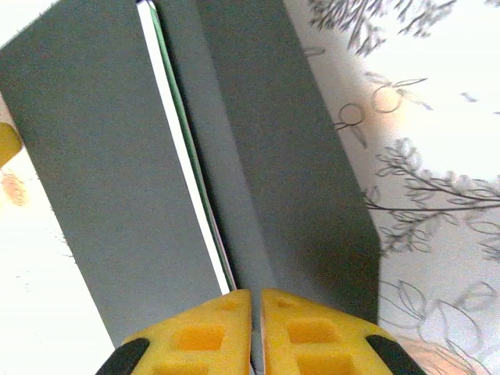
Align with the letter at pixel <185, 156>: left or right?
Confirmed: left.
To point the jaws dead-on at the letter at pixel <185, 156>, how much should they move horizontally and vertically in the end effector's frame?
Move the gripper 2.4cm left and 3.7cm up.
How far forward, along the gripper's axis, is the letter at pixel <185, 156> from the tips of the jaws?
The letter at pixel <185, 156> is 2.9cm ahead.
